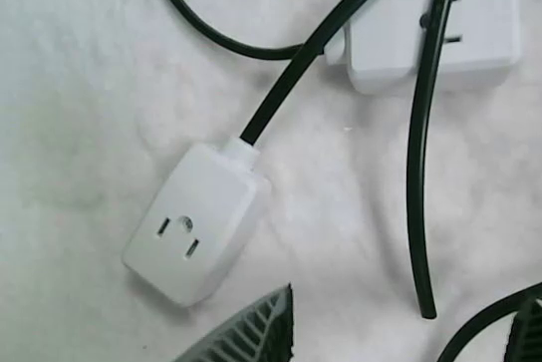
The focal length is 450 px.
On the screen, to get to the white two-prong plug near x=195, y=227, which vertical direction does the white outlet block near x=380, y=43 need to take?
Down.

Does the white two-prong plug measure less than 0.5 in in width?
Nope.

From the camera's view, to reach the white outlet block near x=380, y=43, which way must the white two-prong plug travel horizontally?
Right.

